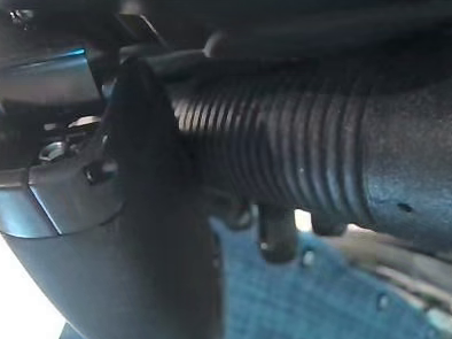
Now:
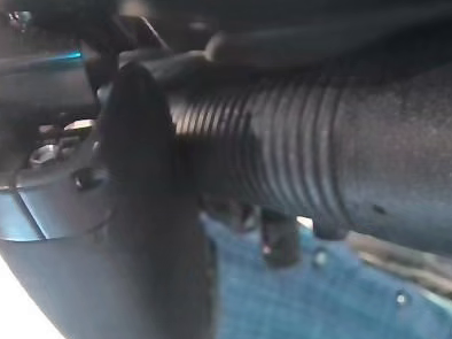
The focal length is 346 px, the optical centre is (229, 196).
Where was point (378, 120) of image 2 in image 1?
moved
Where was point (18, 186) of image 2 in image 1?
moved
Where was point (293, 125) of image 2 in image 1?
moved
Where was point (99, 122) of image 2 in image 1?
moved
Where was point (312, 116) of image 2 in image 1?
moved
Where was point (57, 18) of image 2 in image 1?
on the gripper
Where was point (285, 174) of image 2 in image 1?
moved
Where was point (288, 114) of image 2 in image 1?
moved
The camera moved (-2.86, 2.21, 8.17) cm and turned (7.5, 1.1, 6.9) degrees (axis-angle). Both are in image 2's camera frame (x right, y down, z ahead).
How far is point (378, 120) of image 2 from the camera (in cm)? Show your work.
Same point in image 1: it moved, so can't triangulate
Depth by eye ≈ 5.6 cm
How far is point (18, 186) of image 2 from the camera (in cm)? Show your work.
Same point in image 1: it moved, so can't triangulate
Depth by eye ≈ 5.6 cm
